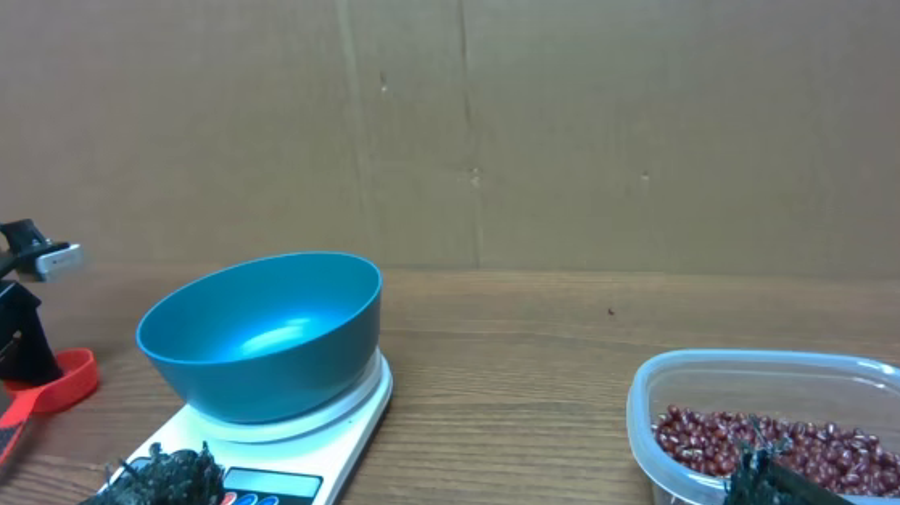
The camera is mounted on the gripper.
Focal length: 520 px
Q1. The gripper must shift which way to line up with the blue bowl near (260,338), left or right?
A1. left

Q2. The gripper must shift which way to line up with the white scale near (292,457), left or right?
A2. left

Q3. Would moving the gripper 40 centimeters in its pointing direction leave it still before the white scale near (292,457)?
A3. no

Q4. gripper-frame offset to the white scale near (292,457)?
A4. left 4.8 inches, down 6.7 inches, forward 7.4 inches

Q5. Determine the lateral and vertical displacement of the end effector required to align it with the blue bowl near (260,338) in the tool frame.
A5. left 7.3 inches, down 5.8 inches

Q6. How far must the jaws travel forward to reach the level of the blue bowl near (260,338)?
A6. around 12.0 inches

